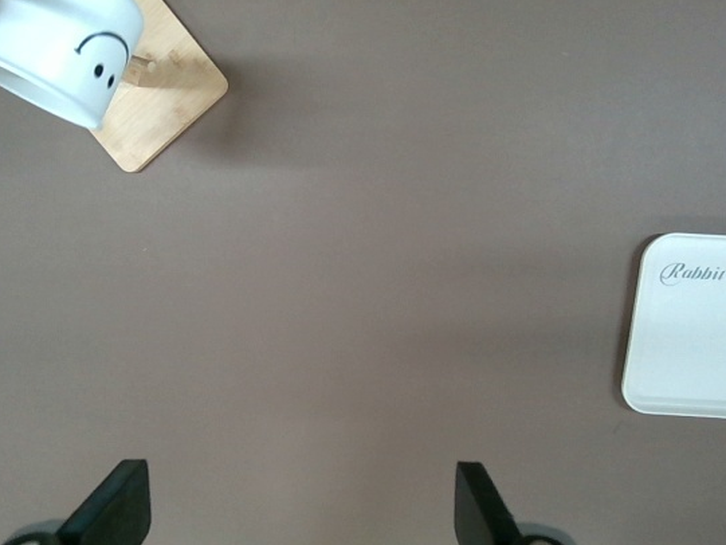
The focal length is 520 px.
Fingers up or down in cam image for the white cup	up
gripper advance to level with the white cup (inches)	6.8
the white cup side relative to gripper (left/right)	left
